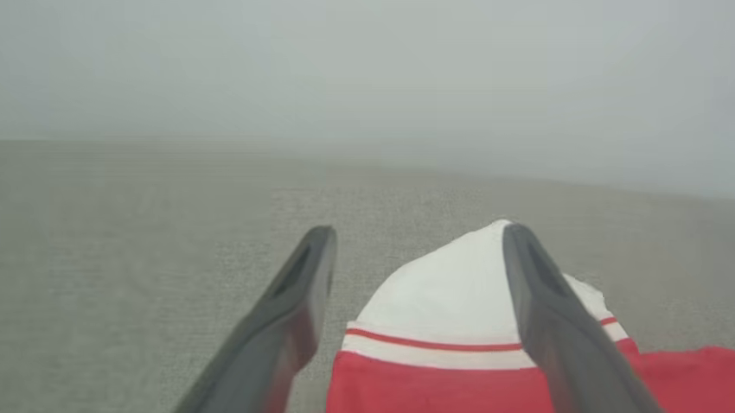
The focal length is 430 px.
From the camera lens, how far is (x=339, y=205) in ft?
1.143

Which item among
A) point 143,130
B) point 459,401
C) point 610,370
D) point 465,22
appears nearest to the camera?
point 610,370

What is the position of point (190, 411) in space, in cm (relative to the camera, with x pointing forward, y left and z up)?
(6.5, 2.5, -3.0)

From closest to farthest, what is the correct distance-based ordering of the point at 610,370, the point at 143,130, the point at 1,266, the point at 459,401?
the point at 610,370
the point at 459,401
the point at 1,266
the point at 143,130

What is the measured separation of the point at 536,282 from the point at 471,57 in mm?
462

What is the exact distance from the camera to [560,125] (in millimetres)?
545

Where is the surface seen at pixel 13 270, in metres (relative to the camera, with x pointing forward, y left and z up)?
(0.272, 0.205, -0.038)

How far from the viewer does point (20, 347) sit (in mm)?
233

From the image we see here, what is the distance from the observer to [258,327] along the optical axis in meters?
0.078

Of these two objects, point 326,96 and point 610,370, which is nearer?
point 610,370

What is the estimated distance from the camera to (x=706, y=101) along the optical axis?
51.9cm

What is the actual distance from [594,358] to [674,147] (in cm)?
66.2

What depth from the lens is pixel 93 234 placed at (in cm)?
29.9

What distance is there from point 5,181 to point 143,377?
218 mm

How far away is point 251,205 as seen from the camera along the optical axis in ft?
1.112

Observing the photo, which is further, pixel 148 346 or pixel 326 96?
pixel 326 96

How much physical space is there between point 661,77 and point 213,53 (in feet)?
1.794

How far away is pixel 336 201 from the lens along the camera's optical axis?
353 millimetres

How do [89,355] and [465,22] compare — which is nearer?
[89,355]

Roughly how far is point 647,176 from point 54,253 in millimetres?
696

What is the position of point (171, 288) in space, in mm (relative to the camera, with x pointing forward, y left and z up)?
(268, 114, -48)

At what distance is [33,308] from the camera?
251 millimetres
